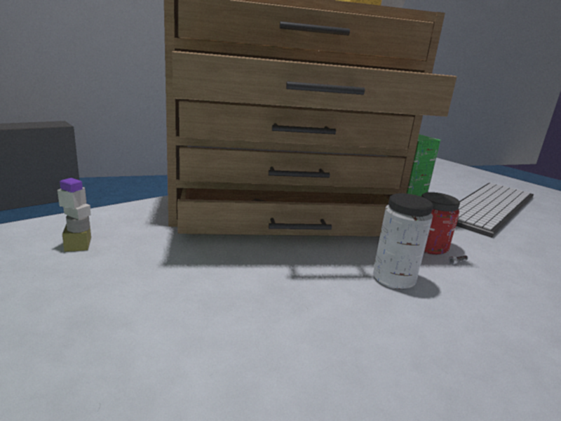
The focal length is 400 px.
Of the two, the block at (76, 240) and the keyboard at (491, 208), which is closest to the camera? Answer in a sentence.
The block is closer to the camera.
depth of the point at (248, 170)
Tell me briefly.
771 mm, roughly.
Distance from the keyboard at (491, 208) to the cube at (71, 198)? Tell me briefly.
Close to 959 mm.
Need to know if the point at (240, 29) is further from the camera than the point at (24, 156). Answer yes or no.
No
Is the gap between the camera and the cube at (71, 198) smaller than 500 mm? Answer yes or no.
No
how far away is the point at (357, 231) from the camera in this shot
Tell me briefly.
Maybe 795 mm.
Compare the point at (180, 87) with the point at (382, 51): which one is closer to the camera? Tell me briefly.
The point at (180, 87), I think.
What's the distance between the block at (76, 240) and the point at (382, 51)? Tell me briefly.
Just about 631 mm.
